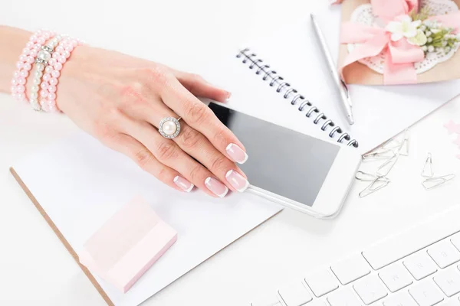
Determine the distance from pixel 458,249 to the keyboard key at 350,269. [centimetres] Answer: 7.4
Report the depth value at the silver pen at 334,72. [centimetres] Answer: 57.7
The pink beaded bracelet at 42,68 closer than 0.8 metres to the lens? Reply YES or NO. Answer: YES
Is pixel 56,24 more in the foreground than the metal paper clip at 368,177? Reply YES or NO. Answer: NO
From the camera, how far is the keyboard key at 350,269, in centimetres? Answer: 47.4
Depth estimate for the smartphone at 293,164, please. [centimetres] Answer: 52.6
